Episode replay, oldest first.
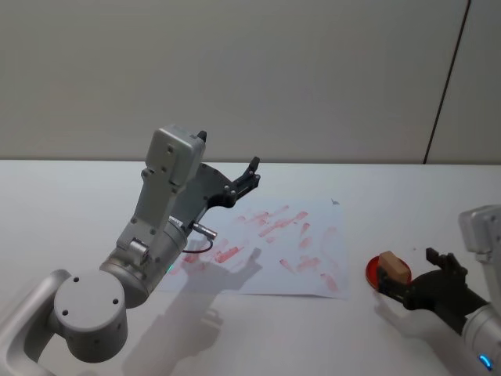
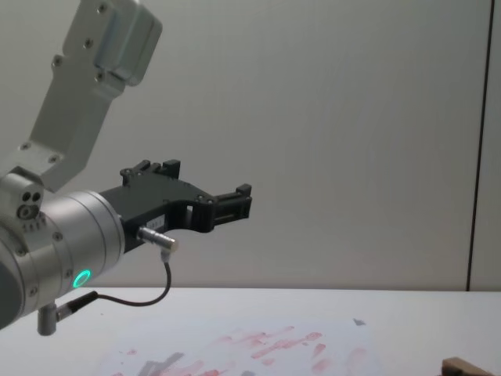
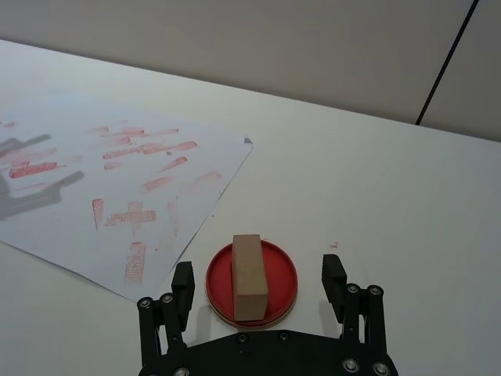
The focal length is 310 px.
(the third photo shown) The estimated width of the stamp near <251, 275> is 0.8 inches.
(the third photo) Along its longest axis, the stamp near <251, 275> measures 2.1 inches.
